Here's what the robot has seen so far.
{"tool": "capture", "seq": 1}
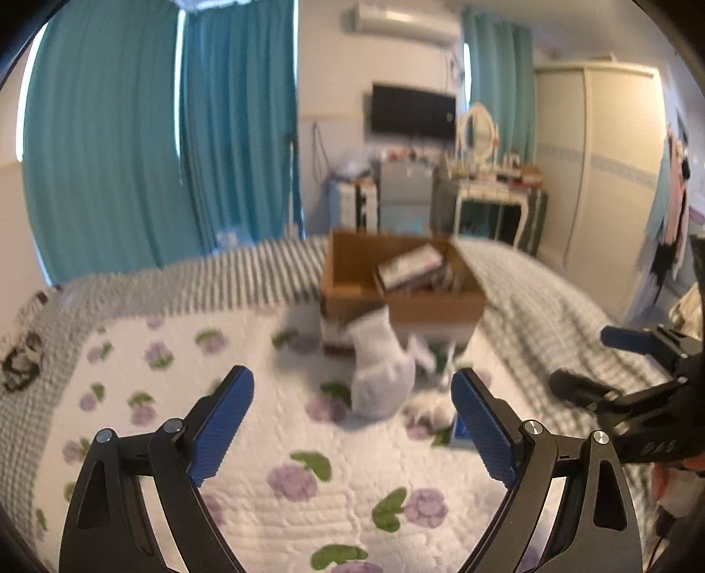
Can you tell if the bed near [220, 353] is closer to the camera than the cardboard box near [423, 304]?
Nope
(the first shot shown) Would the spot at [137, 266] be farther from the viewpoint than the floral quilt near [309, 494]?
Yep
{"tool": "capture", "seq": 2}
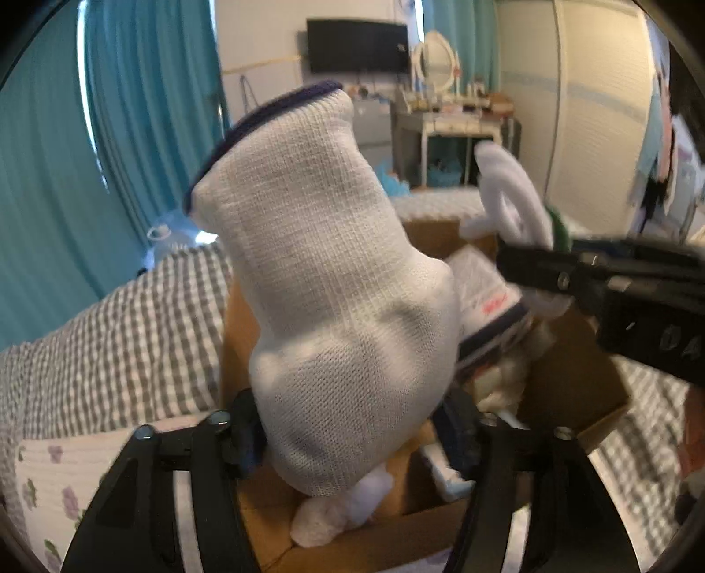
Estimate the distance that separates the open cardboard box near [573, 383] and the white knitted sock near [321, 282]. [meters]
0.169 m
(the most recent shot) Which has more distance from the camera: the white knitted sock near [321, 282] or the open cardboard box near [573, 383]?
The open cardboard box
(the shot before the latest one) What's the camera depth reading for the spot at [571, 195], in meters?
1.648 m
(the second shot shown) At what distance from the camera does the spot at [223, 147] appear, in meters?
0.061 m
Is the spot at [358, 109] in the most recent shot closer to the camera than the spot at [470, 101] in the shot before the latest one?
Yep
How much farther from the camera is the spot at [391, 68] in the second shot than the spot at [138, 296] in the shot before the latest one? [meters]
0.896 m
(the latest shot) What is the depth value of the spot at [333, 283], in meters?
0.065 m
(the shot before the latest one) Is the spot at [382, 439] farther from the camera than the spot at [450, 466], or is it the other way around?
The spot at [382, 439]
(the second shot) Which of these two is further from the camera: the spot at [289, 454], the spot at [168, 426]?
The spot at [168, 426]
